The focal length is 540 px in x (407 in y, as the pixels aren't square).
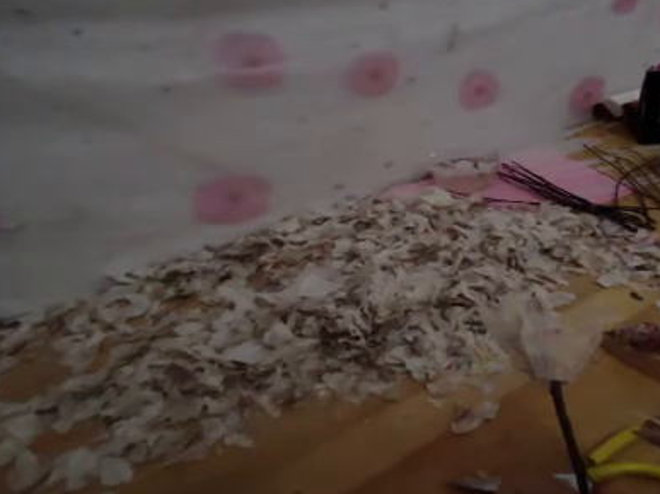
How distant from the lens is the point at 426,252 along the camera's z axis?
59.2 centimetres

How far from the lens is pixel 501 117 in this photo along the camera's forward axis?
0.754m

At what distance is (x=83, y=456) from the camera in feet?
1.607

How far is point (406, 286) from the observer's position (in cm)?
52.2

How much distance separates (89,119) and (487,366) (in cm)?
46.5

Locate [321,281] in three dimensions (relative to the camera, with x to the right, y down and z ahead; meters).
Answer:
(-0.001, 0.043, 0.553)

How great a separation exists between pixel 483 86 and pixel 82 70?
47.9cm

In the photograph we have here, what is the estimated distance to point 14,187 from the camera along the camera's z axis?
567 mm

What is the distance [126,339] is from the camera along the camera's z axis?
600 millimetres

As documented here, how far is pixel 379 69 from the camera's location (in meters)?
0.621

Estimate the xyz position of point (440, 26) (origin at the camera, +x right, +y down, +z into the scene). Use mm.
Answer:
(136, -361, 615)

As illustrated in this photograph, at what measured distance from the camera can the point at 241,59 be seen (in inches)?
21.83

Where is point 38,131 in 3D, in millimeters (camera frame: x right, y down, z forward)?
(-249, -142, 539)

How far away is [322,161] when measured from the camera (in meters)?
0.684

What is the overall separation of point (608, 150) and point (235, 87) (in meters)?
0.538
